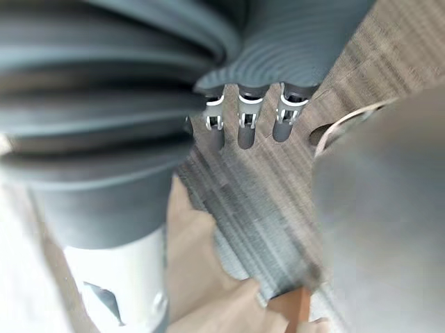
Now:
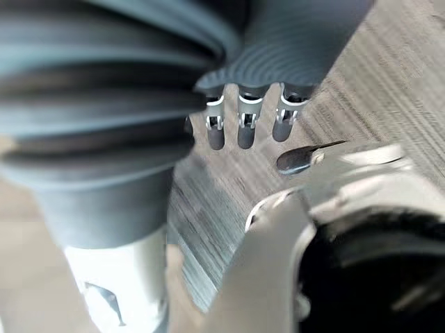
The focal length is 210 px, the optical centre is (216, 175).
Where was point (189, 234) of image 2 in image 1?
[214, 209]
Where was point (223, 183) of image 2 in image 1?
[251, 160]
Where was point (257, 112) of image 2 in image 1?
on the gripper
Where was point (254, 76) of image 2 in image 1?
on the gripper
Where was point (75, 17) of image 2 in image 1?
on the gripper
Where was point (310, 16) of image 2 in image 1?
on the gripper
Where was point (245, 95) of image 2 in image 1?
on the gripper
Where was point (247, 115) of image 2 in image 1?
on the gripper
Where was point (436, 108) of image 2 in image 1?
out of view
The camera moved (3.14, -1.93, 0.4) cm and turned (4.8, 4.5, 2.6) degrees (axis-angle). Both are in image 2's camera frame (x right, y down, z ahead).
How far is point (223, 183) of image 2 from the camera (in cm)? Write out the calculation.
In image 1: (251, 160)
Lens distortion: small
Corrected for the turn = (251, 160) rotated by (-4.8, -4.5, -2.6) degrees = (234, 177)
Disparity in x = 234 - 223 = 11 px
Pixels from centre = 234 - 216 = 18 px
Depth = (focal length * move right - pixels from centre * move ahead) / disparity = (210 * 3.14 - 18 * 0.4) / 11 = (659.4 - 7.2) / 11 = 652.2 / 11 = 59.3 cm
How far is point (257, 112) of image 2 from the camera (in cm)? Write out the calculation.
In image 1: it moves with the camera, so can't triangulate
Depth: about 16.9 cm
